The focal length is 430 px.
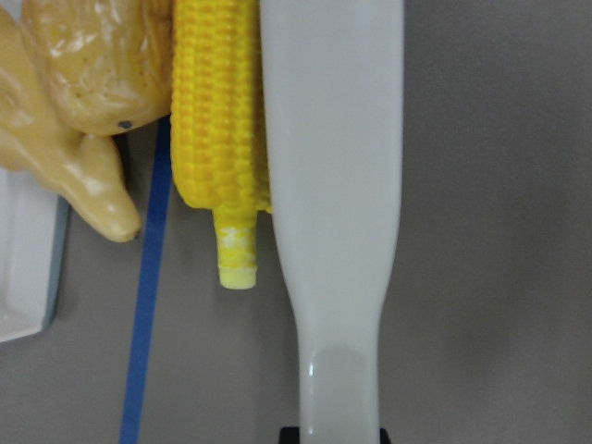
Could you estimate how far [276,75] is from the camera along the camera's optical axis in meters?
0.108

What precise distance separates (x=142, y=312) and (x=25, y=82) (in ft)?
0.372

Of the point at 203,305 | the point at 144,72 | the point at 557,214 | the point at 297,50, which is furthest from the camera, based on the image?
the point at 203,305

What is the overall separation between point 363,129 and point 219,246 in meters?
0.075

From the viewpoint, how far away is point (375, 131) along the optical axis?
108 mm

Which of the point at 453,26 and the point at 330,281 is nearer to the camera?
the point at 330,281

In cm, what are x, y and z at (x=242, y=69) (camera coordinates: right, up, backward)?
(-1.8, 5.0, -14.1)

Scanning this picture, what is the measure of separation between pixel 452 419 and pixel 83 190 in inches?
7.38

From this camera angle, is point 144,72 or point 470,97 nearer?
point 144,72

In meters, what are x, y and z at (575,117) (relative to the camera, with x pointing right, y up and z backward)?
(0.111, 0.041, -0.170)

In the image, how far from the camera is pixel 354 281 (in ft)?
0.375

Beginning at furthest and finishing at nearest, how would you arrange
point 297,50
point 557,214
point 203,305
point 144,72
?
point 203,305 → point 557,214 → point 144,72 → point 297,50

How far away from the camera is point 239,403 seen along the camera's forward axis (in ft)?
0.681

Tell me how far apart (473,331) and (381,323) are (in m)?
0.039

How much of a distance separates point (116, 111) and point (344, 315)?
0.110 meters

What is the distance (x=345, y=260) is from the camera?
0.113m

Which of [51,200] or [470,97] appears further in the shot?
[51,200]

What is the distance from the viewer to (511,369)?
183 mm

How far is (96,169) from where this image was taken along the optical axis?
17.7cm

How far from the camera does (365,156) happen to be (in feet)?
0.358

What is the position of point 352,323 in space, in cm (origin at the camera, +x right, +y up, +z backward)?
(1.5, -2.8, -11.6)

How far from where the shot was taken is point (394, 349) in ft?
0.629

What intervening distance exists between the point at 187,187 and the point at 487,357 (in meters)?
0.144
